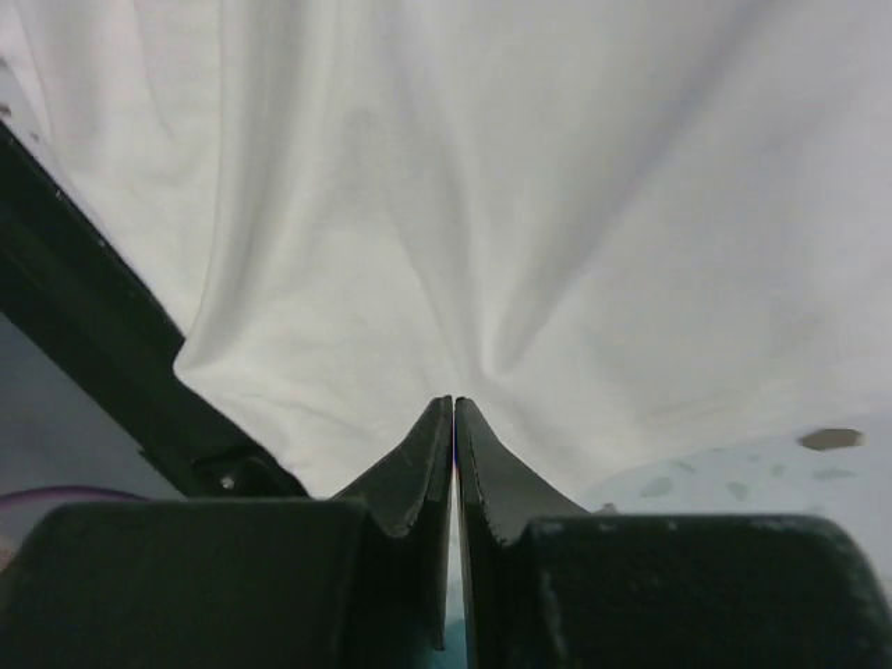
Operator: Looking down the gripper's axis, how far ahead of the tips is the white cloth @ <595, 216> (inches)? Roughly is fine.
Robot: 3
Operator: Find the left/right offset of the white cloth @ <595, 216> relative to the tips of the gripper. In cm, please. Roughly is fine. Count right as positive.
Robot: +5
